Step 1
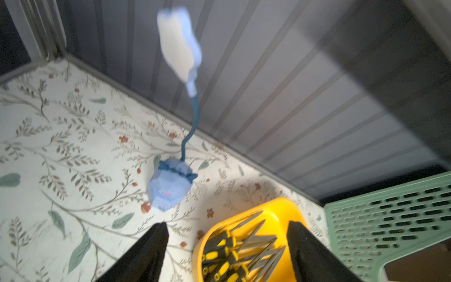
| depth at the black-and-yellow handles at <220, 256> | 27 cm |
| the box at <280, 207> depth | 34 cm |
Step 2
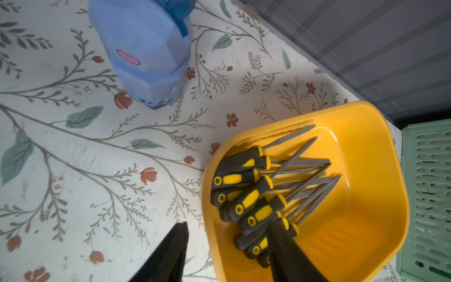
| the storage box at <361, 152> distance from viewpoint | 21 cm |
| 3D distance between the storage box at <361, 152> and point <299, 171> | 9 cm |
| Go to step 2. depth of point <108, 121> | 15 cm |
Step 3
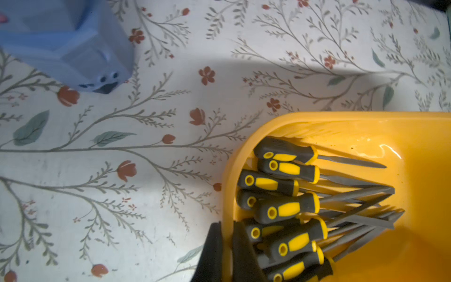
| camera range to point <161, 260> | 13 cm |
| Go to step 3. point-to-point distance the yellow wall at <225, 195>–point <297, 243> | 8 cm |
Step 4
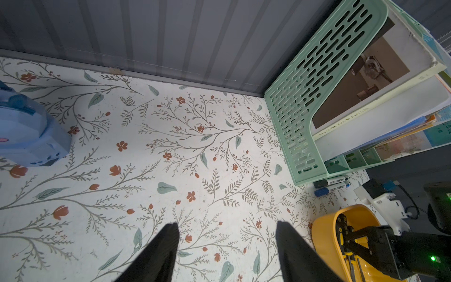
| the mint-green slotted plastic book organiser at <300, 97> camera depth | 36 cm |
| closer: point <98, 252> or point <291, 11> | Point <98, 252> |
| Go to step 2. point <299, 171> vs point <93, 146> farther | Point <299, 171> |
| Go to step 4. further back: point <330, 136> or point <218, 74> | Point <218, 74> |
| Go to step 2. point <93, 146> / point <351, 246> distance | 29 cm |
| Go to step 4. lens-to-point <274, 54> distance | 38 cm |
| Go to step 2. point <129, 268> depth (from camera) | 14 cm |
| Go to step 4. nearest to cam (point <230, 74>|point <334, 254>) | Point <334, 254> |
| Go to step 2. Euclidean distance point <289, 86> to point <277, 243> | 21 cm |
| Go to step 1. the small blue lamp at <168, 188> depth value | 21 cm |
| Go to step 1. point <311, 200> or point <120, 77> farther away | Point <311, 200> |
